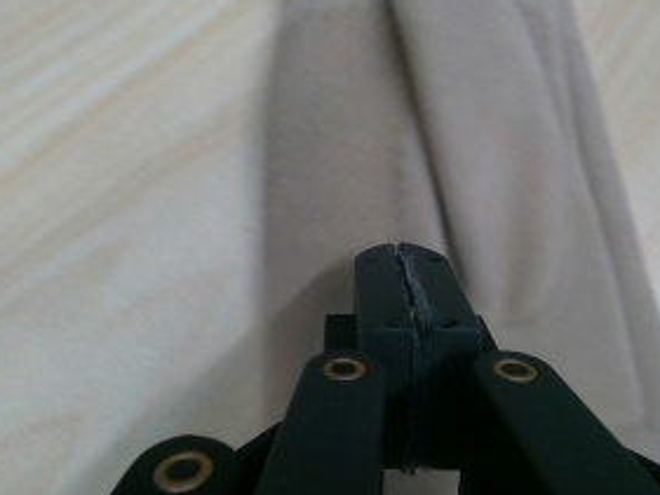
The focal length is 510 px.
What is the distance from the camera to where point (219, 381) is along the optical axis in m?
0.111

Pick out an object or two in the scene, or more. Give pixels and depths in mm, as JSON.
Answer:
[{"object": "cloth", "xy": [407, 151], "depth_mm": 118}]

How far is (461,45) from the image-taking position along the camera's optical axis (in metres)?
0.131

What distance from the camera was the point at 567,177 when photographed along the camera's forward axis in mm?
129

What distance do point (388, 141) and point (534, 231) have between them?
0.040 metres

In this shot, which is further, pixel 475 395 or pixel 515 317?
pixel 515 317

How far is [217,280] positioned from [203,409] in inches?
1.12

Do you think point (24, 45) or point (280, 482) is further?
point (24, 45)

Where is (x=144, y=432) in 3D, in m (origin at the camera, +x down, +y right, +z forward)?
(0.039, -0.038, 0.107)

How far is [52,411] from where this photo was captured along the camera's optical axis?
0.351 ft

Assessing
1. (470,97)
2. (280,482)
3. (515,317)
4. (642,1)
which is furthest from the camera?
(642,1)

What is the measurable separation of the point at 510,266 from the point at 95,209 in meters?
0.095

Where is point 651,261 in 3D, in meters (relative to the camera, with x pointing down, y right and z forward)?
(0.004, 0.082, 0.126)

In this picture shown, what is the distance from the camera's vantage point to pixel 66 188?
123 mm

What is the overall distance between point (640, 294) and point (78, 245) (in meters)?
0.135

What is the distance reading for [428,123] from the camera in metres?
0.119

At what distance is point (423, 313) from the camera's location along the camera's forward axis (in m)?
0.080

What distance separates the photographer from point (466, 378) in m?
0.074
